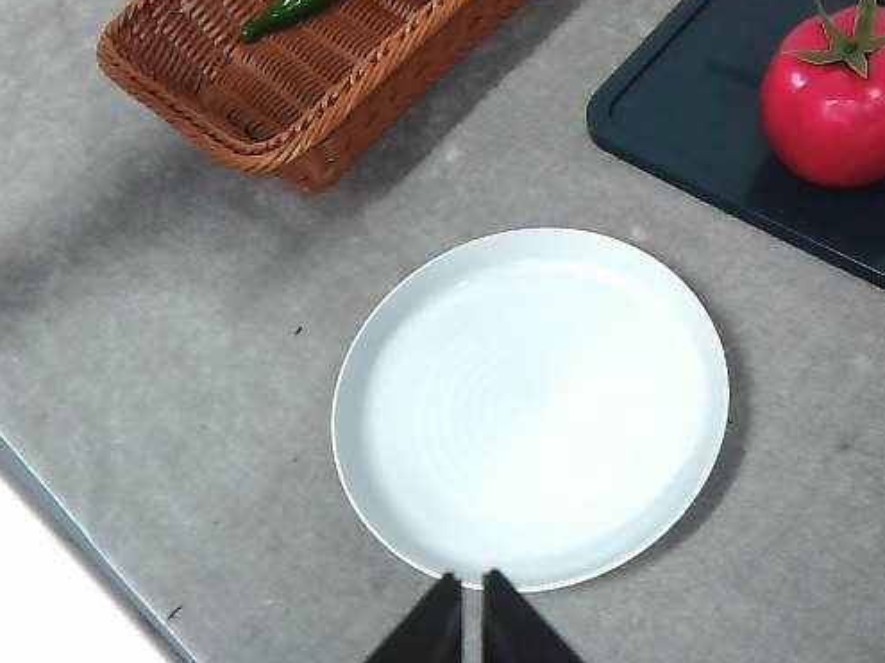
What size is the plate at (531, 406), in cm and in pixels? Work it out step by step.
Actual span ≈ 18.4 cm
Edges: (333, 410), (726, 410)
Span in the image = 726 - 333 = 393 px
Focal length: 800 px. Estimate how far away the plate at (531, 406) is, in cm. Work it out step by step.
Depth = focal length × actual span / span in the image = 800 × 18.4 / 393 = 37.5 cm
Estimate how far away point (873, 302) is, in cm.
37.1
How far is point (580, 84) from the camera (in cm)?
47.2
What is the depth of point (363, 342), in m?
0.410
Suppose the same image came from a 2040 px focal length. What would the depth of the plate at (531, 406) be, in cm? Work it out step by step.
Depth = focal length × actual span / span in the image = 2040 × 18.4 / 393 = 95.5 cm
